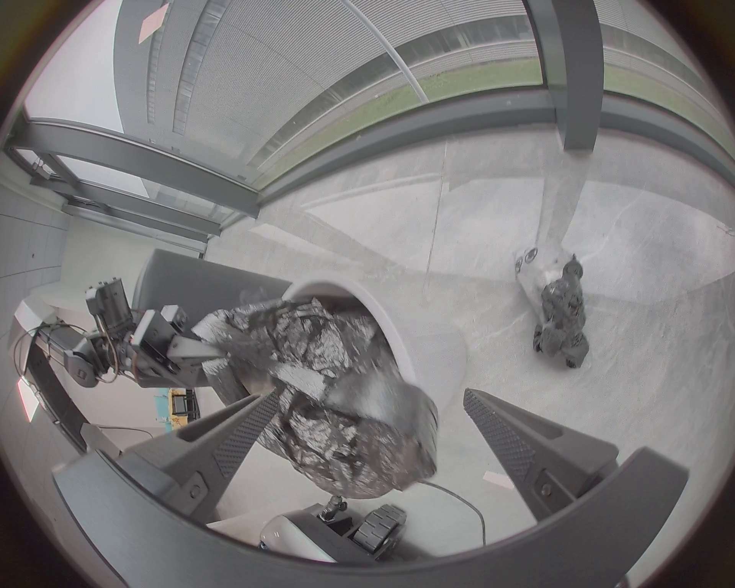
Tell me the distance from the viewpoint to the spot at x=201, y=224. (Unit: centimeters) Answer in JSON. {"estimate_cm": 174.3}
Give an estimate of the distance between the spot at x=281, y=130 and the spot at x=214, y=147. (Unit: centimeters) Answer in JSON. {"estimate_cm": 40.1}
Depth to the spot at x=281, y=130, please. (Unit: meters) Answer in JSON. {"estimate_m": 0.543}
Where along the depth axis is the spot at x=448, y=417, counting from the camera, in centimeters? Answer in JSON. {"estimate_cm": 31.4}
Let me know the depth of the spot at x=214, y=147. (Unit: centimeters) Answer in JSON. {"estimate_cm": 62.4}
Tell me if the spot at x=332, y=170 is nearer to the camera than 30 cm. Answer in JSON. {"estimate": false}
